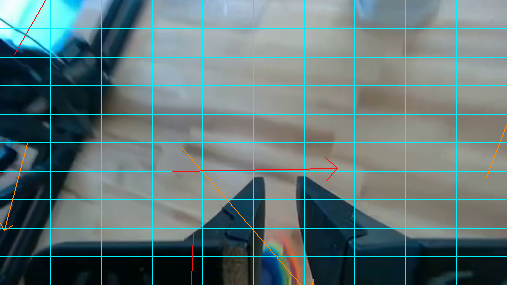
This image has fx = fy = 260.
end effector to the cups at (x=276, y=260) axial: 12.2 centimeters.
